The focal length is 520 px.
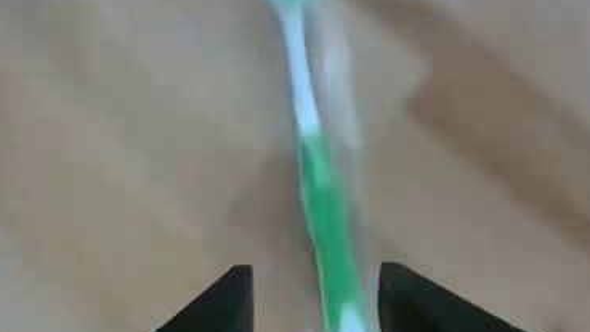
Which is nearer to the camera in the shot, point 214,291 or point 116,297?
point 214,291

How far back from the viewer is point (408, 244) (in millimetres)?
148

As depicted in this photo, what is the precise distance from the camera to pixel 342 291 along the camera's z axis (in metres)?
0.155

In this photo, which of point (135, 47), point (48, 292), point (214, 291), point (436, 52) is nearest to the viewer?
point (214, 291)

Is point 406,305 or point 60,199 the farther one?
point 60,199

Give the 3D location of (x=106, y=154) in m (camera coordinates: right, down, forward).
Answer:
(-0.063, -0.004, 0.172)

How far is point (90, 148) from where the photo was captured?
0.173 m

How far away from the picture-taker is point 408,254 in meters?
0.149

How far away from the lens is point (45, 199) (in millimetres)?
181

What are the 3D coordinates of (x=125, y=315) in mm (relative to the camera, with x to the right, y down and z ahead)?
(-60, 52, 178)

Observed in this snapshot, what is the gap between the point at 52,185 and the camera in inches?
7.06

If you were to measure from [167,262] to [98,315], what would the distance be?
0.037m

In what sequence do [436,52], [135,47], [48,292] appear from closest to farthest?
[436,52] → [135,47] → [48,292]

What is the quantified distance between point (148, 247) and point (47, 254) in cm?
4.3

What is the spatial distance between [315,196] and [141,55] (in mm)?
70

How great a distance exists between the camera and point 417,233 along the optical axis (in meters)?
0.147

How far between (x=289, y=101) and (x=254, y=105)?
11mm

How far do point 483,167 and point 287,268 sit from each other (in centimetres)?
6.4

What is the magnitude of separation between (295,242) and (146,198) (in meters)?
0.052

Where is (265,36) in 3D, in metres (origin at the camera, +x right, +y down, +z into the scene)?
(-0.009, -0.037, 0.153)

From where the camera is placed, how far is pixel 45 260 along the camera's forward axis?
184 millimetres

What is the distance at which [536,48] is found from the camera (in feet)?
0.442
